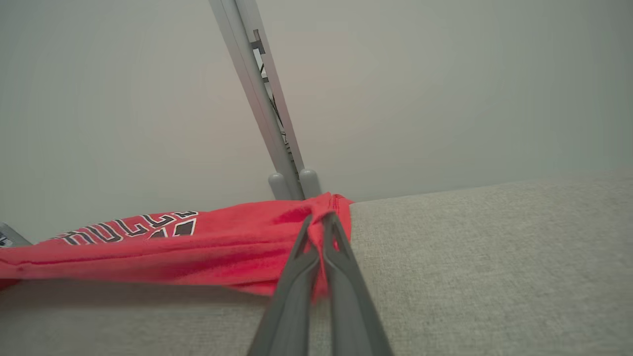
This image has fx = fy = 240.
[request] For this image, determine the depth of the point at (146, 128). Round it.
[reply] 19 inches.
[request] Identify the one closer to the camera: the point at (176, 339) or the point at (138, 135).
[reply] The point at (176, 339).
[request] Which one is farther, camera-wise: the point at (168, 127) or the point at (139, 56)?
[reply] The point at (168, 127).
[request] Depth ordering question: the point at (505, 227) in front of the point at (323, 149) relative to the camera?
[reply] Yes.
